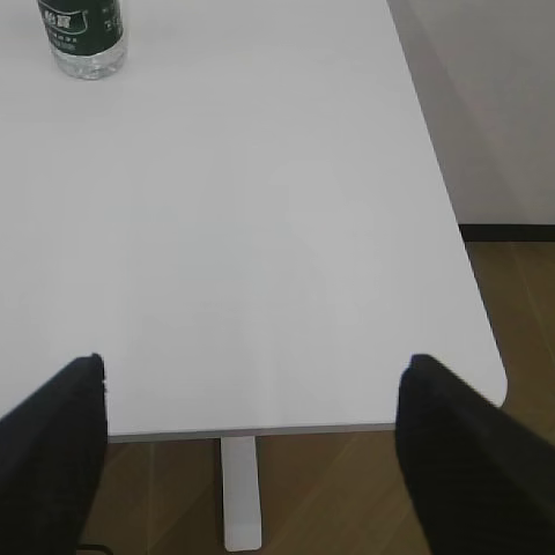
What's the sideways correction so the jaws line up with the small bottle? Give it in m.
Left: 0.112 m

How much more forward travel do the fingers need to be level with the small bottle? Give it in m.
0.345 m

